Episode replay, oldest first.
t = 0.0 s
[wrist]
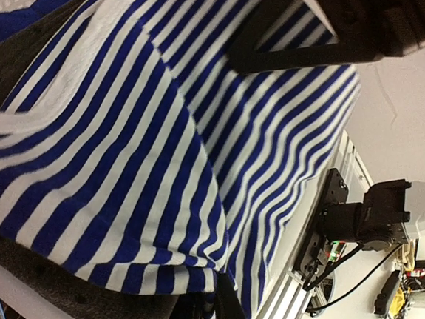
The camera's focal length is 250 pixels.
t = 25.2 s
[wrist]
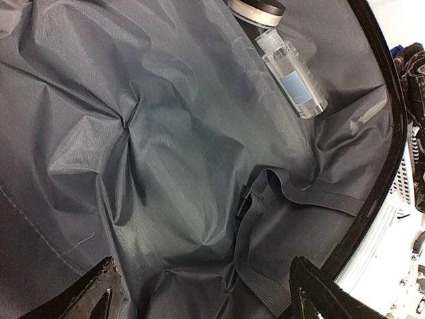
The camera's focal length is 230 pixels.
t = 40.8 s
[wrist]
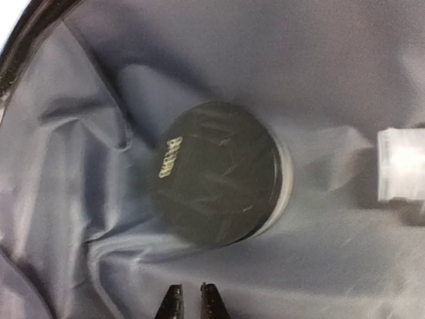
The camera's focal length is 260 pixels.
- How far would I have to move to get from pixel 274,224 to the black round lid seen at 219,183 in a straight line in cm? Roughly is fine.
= 3
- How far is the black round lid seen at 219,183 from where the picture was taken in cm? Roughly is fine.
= 12
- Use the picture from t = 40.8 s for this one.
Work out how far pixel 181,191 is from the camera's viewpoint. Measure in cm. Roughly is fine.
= 13
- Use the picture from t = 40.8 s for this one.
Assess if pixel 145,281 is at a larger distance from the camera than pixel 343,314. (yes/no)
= yes
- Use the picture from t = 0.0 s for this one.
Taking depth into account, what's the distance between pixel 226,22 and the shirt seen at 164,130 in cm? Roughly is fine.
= 7
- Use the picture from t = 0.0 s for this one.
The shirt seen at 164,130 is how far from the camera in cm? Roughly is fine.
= 14
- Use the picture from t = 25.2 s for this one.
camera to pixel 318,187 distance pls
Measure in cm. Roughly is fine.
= 23
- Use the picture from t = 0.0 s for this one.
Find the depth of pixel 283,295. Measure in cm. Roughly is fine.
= 30
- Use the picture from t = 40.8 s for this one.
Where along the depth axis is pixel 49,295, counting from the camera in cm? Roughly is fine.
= 11
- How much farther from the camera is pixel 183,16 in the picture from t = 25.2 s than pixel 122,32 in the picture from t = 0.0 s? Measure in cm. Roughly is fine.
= 7
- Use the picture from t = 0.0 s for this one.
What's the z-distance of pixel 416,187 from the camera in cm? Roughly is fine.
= 25
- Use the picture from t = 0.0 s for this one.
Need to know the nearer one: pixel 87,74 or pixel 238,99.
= pixel 87,74
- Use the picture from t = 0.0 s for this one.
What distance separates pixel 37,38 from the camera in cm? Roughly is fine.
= 11
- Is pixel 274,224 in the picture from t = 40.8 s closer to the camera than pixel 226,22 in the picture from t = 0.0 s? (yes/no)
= yes
